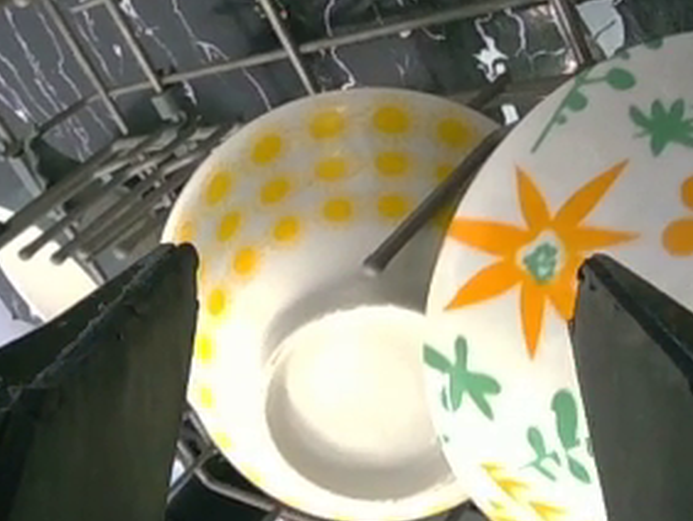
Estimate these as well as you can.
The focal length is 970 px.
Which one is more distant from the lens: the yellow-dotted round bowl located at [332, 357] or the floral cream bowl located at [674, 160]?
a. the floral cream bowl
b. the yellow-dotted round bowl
b. the yellow-dotted round bowl
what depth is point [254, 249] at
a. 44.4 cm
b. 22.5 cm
b. 22.5 cm
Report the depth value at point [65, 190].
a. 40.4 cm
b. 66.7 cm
a. 40.4 cm
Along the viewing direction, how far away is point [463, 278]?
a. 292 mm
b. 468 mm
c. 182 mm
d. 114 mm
c. 182 mm
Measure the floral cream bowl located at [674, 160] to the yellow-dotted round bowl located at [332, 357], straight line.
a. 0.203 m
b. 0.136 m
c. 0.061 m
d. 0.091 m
d. 0.091 m
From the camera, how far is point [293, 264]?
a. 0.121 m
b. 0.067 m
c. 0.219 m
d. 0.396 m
c. 0.219 m
